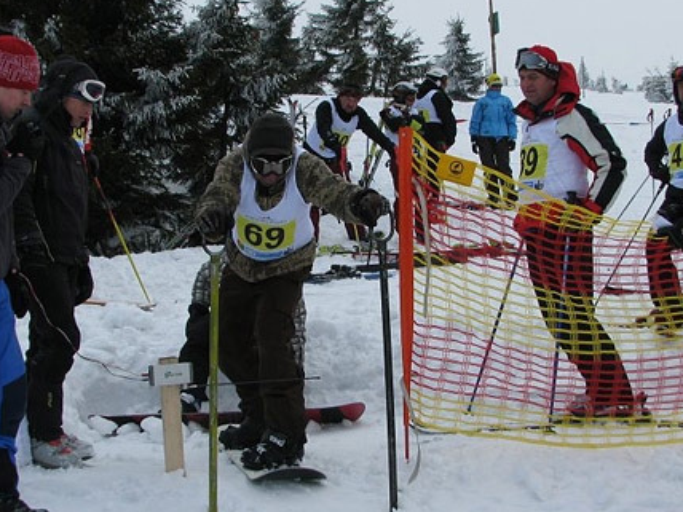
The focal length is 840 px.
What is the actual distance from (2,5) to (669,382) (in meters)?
11.3

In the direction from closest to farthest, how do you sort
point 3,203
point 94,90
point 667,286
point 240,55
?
point 3,203 < point 94,90 < point 667,286 < point 240,55

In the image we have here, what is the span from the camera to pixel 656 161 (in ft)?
22.5

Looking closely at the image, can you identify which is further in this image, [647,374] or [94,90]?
[647,374]

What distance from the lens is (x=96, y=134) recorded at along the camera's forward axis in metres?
13.4

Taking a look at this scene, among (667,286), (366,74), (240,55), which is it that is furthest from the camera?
(366,74)

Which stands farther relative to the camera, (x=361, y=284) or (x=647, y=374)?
(x=361, y=284)

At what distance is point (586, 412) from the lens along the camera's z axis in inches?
175

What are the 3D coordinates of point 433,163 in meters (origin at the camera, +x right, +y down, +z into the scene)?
(0.46, -0.46, 4.20)

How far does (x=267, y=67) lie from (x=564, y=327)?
37.5 ft

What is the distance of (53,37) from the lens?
12.2 metres

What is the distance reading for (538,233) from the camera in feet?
15.0

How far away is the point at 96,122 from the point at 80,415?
8.65 metres

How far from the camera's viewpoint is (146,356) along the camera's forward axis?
669 centimetres

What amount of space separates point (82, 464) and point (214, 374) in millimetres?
1310

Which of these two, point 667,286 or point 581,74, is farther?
point 581,74

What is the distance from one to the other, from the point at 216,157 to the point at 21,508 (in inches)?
414

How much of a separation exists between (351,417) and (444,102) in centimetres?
704

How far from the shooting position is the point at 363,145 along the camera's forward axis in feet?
69.2

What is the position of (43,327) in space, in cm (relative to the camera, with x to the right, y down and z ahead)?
(-156, 38, 441)

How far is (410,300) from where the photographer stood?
4.04m

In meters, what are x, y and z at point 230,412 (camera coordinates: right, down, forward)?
(-0.74, 1.05, 5.59)

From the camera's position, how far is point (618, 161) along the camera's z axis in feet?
15.3
